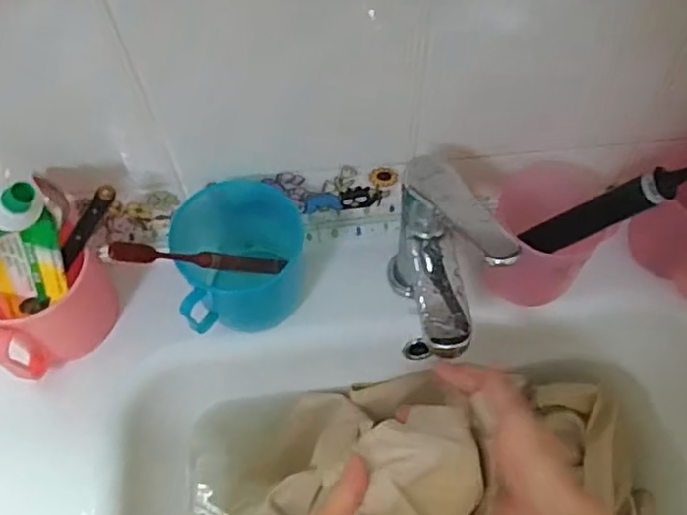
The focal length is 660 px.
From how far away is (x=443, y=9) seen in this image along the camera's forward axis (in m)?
0.423

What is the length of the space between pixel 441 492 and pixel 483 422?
0.059 m

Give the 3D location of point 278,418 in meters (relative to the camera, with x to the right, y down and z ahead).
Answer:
(-0.060, 0.147, 0.605)

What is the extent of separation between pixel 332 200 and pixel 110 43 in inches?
9.08

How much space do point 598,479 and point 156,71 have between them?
1.551 feet

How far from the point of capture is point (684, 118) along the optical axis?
54.1cm

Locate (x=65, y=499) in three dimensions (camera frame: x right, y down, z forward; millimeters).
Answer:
(-216, 189, 521)

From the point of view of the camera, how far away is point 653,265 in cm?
56.8

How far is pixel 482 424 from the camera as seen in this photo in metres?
0.428

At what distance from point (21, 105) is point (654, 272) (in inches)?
21.25

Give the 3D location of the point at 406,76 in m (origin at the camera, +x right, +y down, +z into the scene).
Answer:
(0.046, -0.131, 0.473)

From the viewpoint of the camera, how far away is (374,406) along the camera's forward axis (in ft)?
1.983

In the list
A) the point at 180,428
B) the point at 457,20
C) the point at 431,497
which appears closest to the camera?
the point at 431,497

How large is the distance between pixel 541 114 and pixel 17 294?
1.447ft

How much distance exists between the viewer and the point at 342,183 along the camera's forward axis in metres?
0.575

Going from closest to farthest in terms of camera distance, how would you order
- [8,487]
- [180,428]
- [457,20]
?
[457,20], [8,487], [180,428]

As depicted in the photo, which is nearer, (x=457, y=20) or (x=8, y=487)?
(x=457, y=20)

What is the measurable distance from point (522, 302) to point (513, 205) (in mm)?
103

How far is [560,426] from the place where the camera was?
587 millimetres

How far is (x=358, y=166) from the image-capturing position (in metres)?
0.557

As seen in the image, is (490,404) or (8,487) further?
(8,487)

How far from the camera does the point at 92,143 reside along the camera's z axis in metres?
0.558

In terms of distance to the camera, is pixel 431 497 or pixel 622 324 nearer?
pixel 431 497
